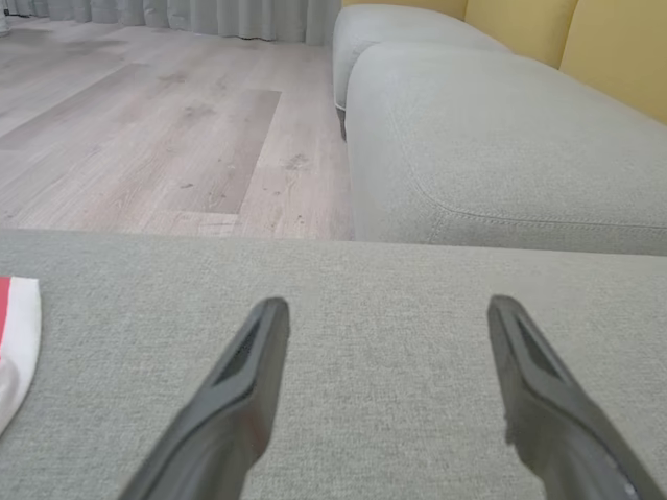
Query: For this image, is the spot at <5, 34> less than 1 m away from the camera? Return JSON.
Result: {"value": false}
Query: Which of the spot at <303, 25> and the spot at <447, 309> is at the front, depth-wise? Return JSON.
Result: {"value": "spot at <447, 309>"}
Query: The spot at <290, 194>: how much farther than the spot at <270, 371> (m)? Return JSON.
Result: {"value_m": 1.24}
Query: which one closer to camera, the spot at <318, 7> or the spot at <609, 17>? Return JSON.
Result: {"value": "spot at <609, 17>"}
